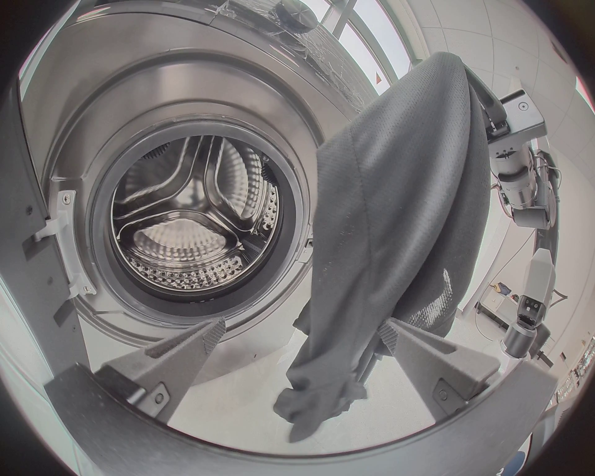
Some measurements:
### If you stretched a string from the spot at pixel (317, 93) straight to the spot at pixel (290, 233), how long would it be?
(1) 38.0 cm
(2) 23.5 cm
(2) 23.5 cm

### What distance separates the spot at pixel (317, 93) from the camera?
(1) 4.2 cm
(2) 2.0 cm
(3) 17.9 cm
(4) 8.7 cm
(3) 17.9 cm

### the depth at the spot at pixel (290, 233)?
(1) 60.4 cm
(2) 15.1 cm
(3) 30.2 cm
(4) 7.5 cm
(3) 30.2 cm

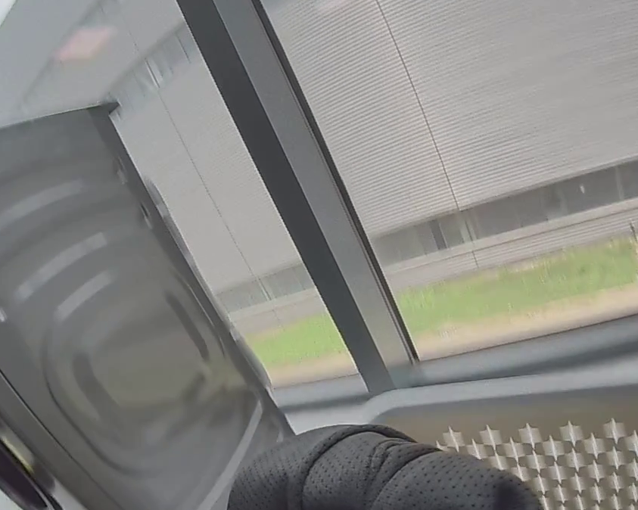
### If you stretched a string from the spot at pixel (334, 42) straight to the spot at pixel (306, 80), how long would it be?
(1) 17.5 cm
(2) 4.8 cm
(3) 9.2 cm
(3) 9.2 cm

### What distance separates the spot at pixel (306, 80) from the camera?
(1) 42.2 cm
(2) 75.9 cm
(2) 75.9 cm

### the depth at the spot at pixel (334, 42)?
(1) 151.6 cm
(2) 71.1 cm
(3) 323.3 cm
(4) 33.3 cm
(2) 71.1 cm

